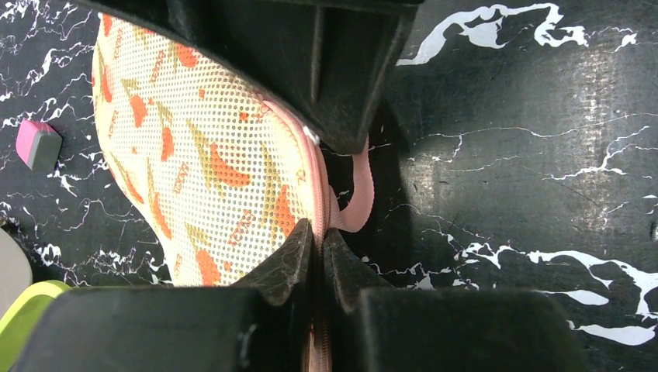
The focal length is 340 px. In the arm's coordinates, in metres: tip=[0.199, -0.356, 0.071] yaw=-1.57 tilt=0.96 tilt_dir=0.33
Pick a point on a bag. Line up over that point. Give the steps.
Bag: at (213, 155)
Spot straight below the gripper: (357, 222)
Gap right in the image ≈ -0.064 m
Gap up in the image ≈ 0.037 m
Image right, in the arm's axes = (cos(yaw), sin(yaw)) = (cos(-1.57), sin(-1.57)) = (0.001, -1.000)
Image up, in the arm's axes = (-sin(yaw), cos(yaw)) = (1.000, 0.001)
Move = gap right × image right + gap up × image up = -0.064 × (0.001, -1.000) + 0.037 × (1.000, 0.001) = (0.037, 0.064) m
New position = tip + move = (0.199, -0.356) + (0.037, 0.064) = (0.236, -0.292) m
Length of the move = √(0.037² + 0.064²) = 0.074 m
Lined up to begin with (within 0.02 m)? 0.074 ≥ 0.02, so no
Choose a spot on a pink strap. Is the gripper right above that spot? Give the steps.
Pink strap: at (348, 220)
Spot straight below the gripper: (357, 222)
Gap right in the image ≈ -0.003 m
Gap up in the image ≈ 0.001 m
Image right, in the arm's axes = (cos(yaw), sin(yaw)) = (cos(-1.57), sin(-1.57)) = (0.001, -1.000)
Image up, in the arm's axes = (-sin(yaw), cos(yaw)) = (1.000, 0.001)
Move = gap right × image right + gap up × image up = -0.003 × (0.001, -1.000) + 0.001 × (1.000, 0.001) = (0.001, 0.003) m
New position = tip + move = (0.199, -0.356) + (0.001, 0.003) = (0.200, -0.353) m
Length of the move = √(0.001² + 0.003²) = 0.003 m
Lined up (within 0.02 m)? 0.003 < 0.02, so yes
